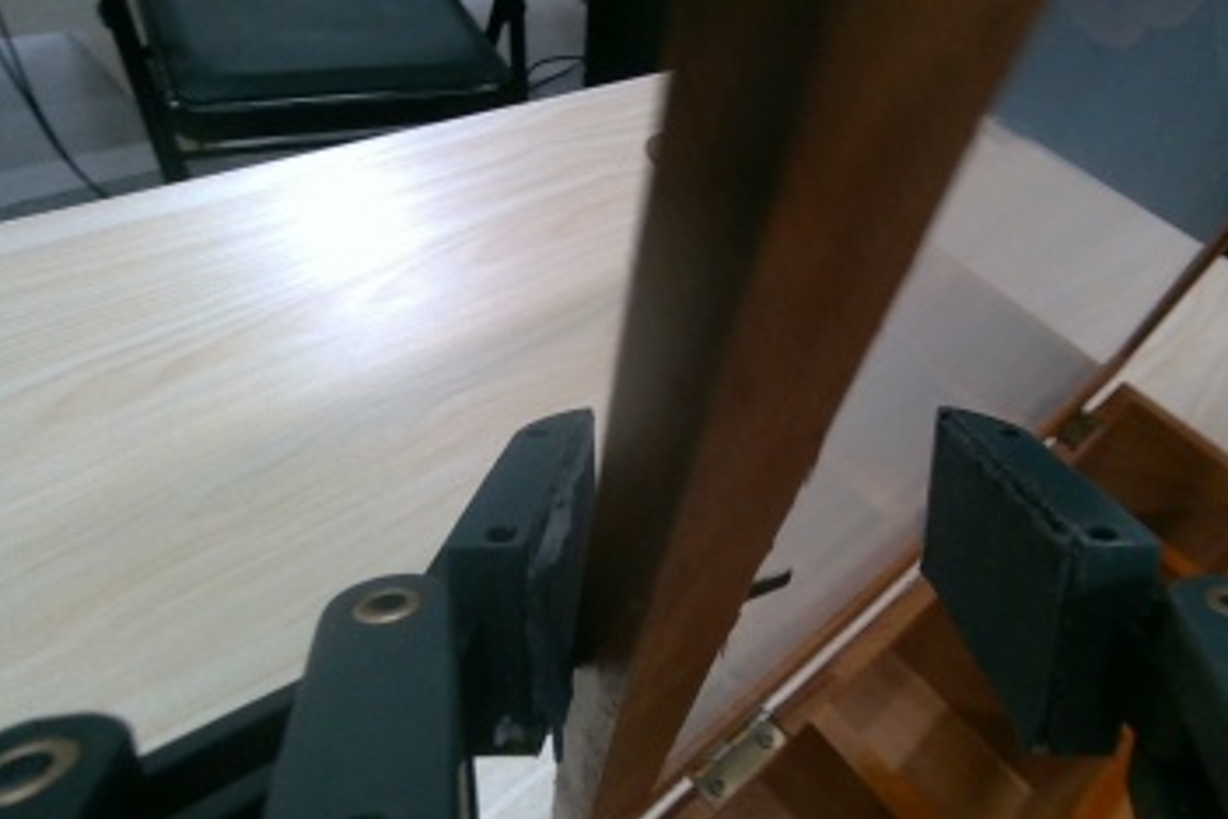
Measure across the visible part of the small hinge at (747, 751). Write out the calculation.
Physical span ~ 2.2 cm
Edge pixels: (704, 795), (773, 726)
Span in pixels = sqrt((773 - 704)**2 + (795 - 726)**2) = 98 px
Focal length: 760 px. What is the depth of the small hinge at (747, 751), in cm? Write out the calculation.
Depth = focal length * physical span / span in pixels = 760 * 2.2 / 98 = 17.1 cm
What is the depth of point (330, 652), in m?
0.06
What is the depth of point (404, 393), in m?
0.29
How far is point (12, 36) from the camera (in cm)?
135.8
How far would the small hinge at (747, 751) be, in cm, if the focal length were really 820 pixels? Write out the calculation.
Depth = focal length * physical span / span in pixels = 820 * 2.2 / 98 = 18.4 cm
